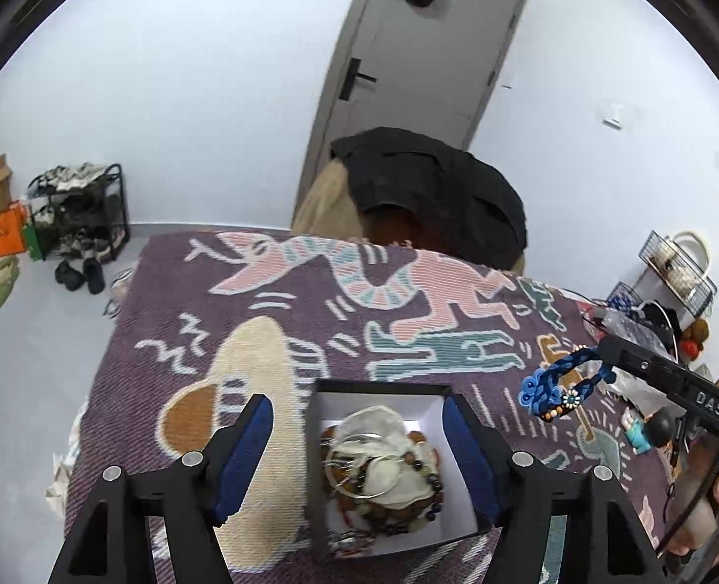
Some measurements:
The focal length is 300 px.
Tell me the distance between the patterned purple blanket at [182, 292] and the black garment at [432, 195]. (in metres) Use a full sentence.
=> The direct distance between the patterned purple blanket at [182, 292] and the black garment at [432, 195] works out to 0.491m.
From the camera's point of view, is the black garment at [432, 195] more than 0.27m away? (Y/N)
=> Y
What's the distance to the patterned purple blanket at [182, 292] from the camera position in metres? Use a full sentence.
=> The distance between the lens and the patterned purple blanket at [182, 292] is 0.279m.
